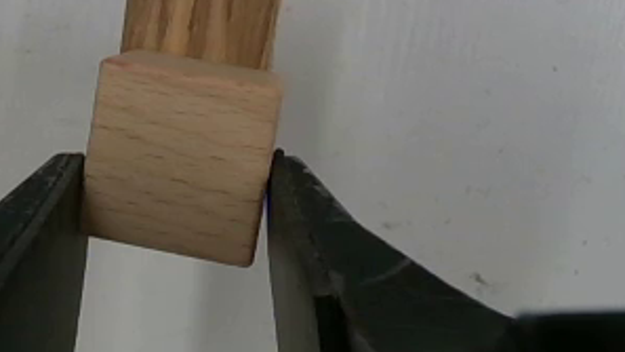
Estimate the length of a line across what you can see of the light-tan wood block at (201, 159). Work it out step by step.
Actual size: about 3.0 cm
Opposite edges: (90, 140), (268, 171)
Size in pixels = sqrt((268 - 90)^2 + (171 - 140)^2) = 181 px
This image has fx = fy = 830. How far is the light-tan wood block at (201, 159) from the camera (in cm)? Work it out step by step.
Depth = focal length * actual size / size in pixels = 830 * 3.0 / 181 = 13.8 cm
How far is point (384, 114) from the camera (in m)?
0.260
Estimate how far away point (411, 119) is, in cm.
26.0
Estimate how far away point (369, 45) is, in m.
0.259
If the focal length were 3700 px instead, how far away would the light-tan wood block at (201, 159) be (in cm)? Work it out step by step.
Depth = focal length * actual size / size in pixels = 3700 * 3.0 / 181 = 61.3 cm
